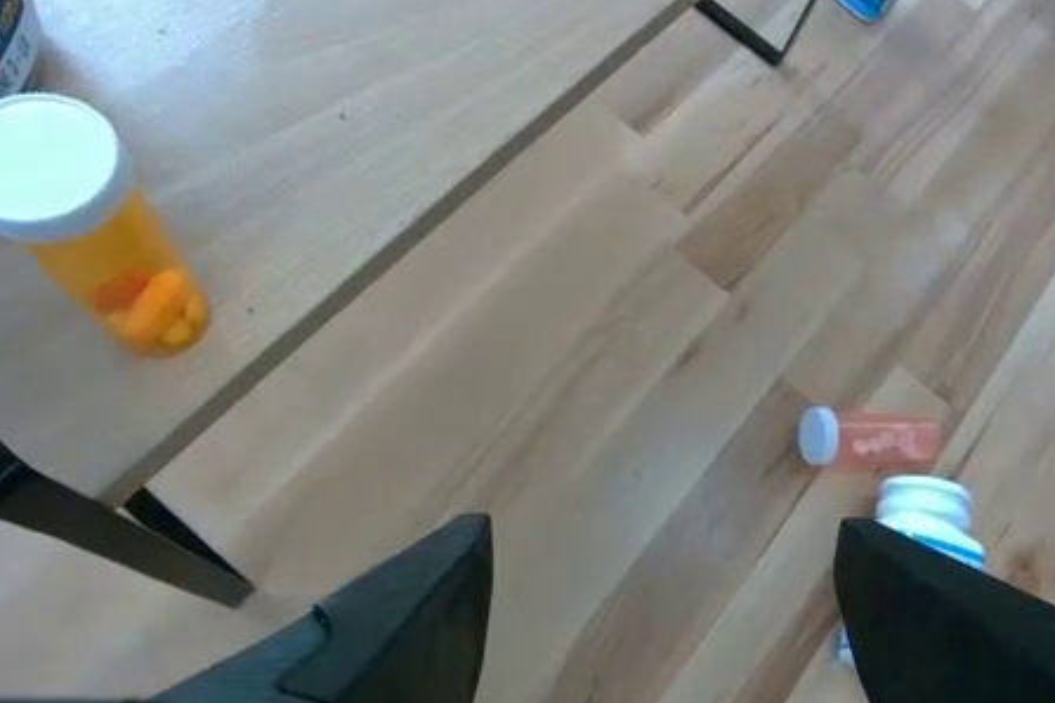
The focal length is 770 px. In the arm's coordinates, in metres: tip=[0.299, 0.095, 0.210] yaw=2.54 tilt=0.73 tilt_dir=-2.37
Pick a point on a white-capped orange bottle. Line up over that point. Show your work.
White-capped orange bottle: pixel (34, 154)
Going straight down, the gripper lands at: (541, 656)
Error right in the image: about -0.108 m
Error up in the image: about 0.067 m
Image right, in the arm's axes = (cos(yaw), sin(yaw)) = (cos(2.54), sin(2.54)) = (-0.824, 0.566)
Image up, in the arm's axes = (-sin(yaw), cos(yaw)) = (-0.566, -0.824)
Move = error right * image right + error up * image up = -0.108 * (-0.824, 0.566) + 0.067 * (-0.566, -0.824) = (0.051, -0.116) m
New position = tip + move = (0.299, 0.095) + (0.051, -0.116) = (0.350, -0.021) m
Distance to move = sqrt(0.051^2 + (-0.116)^2) = 0.127 m
Lined up already (within 0.02 m)? 0.127 >= 0.02, so no
